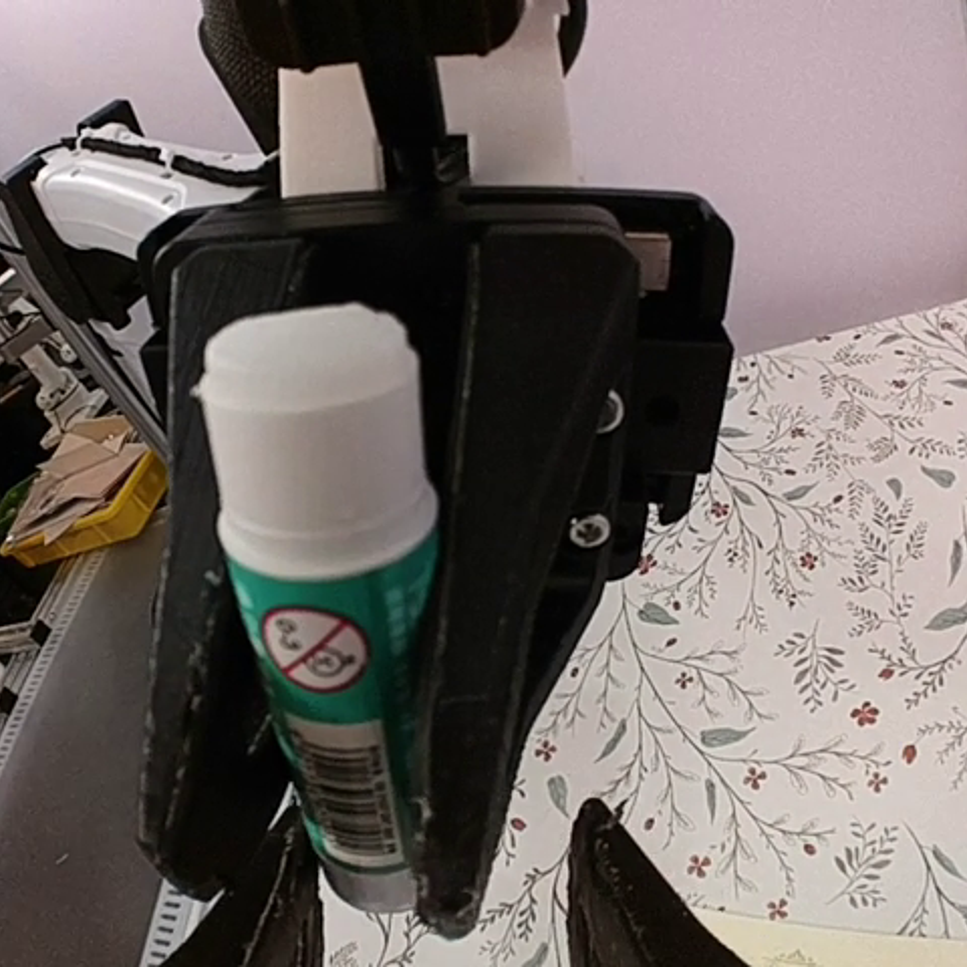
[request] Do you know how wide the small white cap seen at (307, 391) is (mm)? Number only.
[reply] 17
